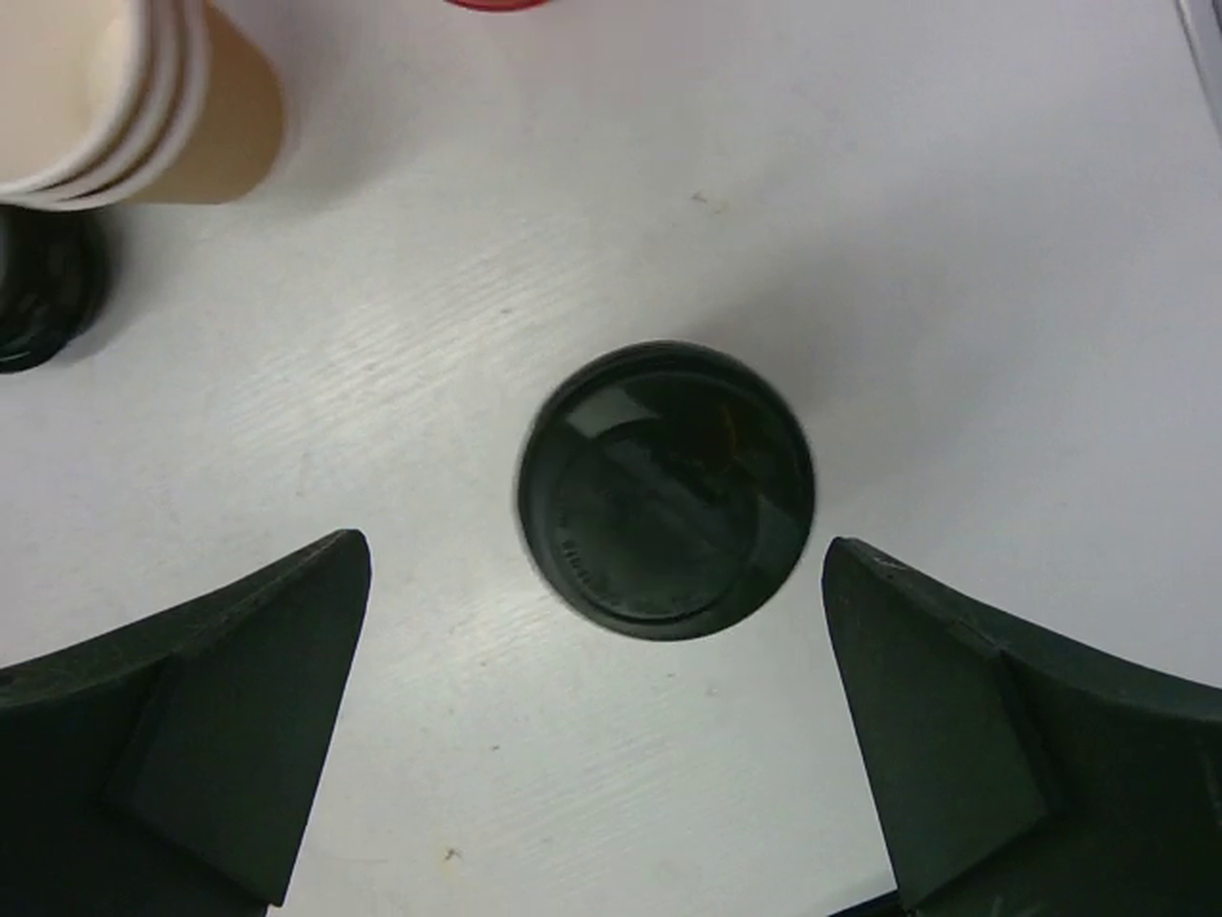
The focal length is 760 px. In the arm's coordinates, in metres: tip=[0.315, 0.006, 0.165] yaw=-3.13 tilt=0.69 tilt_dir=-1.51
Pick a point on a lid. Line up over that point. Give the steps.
Lid: at (667, 488)
Where the gripper would land: (605, 481)
Error right in the image ~ 0.017 m
Error up in the image ~ -0.001 m
Image right, in the arm's axes = (cos(yaw), sin(yaw)) = (cos(-3.13), sin(-3.13)) = (-1.000, -0.012)
Image up, in the arm's axes = (-sin(yaw), cos(yaw)) = (0.012, -1.000)
Move = error right * image right + error up * image up = 0.017 * (-1.000, -0.012) + (-0.001) * (0.012, -1.000) = (-0.017, 0.001) m
New position = tip + move = (0.315, 0.006) + (-0.017, 0.001) = (0.298, 0.007) m
Length of the move = sqrt((-0.017)**2 + 0.001**2) = 0.017 m
Already lined up (within 0.02 m)? 0.017 < 0.02, so yes
